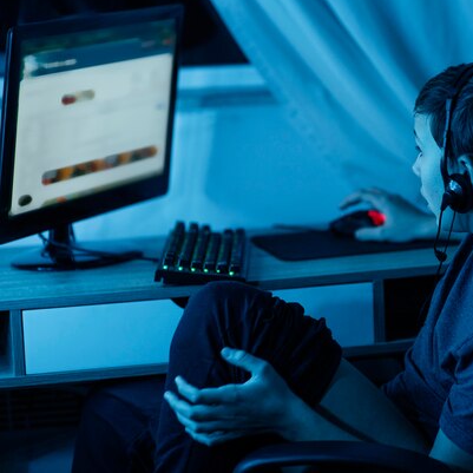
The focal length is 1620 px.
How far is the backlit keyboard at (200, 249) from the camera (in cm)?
275.4
